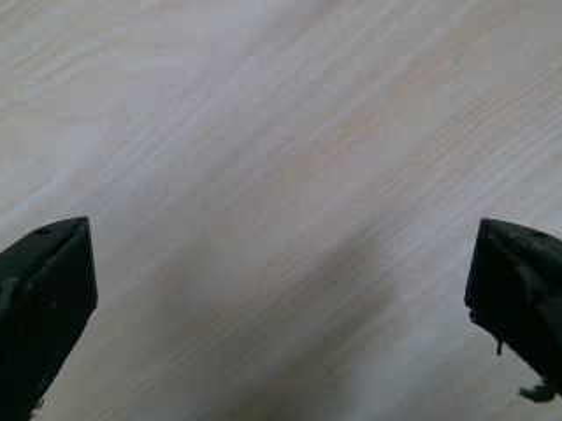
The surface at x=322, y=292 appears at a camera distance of 0.123 meters.
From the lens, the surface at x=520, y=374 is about 0.126 meters away.
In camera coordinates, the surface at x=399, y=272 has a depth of 0.126 meters.
